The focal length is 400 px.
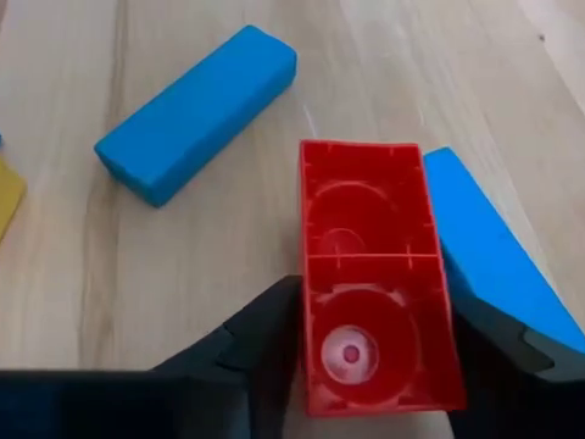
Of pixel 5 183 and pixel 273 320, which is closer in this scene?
pixel 273 320

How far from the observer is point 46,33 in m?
0.165

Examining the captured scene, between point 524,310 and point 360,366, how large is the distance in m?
0.057

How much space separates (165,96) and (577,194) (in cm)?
15.6

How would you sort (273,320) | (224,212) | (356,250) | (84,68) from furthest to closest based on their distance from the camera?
(84,68) → (224,212) → (356,250) → (273,320)

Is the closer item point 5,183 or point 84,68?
point 5,183

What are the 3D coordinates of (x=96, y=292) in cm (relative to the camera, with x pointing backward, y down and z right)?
(-12.1, 2.2, -5.8)

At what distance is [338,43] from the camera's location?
0.172m

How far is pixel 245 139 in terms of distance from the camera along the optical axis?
0.147 meters

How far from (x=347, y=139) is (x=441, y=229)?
0.052 meters

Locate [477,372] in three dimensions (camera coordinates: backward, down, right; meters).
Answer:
(-0.071, 0.028, 0.034)

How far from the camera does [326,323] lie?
9.0 cm

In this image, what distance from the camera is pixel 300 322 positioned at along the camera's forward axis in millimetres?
94

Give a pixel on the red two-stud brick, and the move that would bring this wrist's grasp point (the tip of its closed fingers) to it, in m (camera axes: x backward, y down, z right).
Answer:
[372,287], offset (0.018, -0.003, 0.000)

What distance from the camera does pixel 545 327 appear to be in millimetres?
107

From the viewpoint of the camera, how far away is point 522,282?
0.112 m

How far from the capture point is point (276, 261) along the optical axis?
128mm

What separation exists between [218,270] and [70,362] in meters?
0.047
